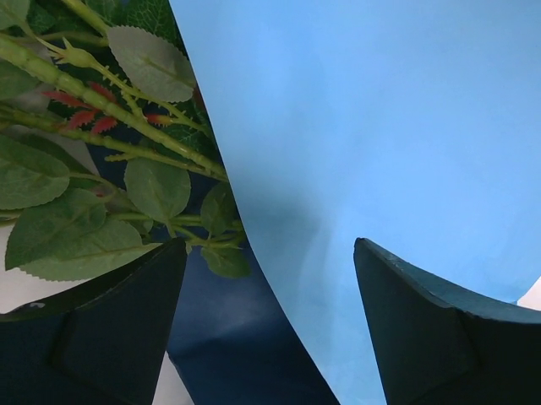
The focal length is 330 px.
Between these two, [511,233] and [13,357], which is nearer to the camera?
[13,357]

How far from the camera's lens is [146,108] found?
0.139 m

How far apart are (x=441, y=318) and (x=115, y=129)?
0.145m

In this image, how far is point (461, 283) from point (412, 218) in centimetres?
8.8

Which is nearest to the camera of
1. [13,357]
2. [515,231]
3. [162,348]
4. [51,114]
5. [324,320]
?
[13,357]

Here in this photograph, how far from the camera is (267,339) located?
24.0 cm

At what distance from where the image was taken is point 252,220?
15.0cm

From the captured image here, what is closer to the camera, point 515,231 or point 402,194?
point 402,194

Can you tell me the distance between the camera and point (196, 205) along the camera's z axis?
0.179m

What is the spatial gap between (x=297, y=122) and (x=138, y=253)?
9.8 cm

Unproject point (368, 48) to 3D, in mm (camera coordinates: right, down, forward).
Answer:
(49, -80, 165)

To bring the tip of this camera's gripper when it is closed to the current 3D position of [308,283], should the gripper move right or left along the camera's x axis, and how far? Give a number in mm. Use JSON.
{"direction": "right", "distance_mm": 20}

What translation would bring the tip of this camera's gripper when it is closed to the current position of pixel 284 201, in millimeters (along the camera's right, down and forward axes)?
(7, -20, 7)

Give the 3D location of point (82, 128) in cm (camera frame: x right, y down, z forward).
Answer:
(-8.1, -3.4, 14.0)

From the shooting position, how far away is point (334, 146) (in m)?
0.169

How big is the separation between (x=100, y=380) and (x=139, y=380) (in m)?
0.025

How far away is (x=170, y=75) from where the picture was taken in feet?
0.418

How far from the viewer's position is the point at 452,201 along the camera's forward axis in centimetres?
22.4

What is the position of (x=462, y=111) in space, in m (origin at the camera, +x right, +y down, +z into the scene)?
(0.116, -0.058, 0.200)

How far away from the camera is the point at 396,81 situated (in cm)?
17.9

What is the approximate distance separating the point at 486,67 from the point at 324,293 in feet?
0.532

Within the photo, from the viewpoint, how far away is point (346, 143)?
17.3cm

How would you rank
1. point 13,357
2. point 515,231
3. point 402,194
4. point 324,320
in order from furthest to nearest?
1. point 515,231
2. point 402,194
3. point 324,320
4. point 13,357

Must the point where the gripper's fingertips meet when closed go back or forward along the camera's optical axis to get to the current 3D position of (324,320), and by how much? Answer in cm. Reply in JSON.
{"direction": "forward", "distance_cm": 2.3}

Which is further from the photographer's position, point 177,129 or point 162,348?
point 177,129

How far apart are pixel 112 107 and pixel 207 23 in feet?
0.160

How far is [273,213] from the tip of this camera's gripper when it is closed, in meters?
0.016
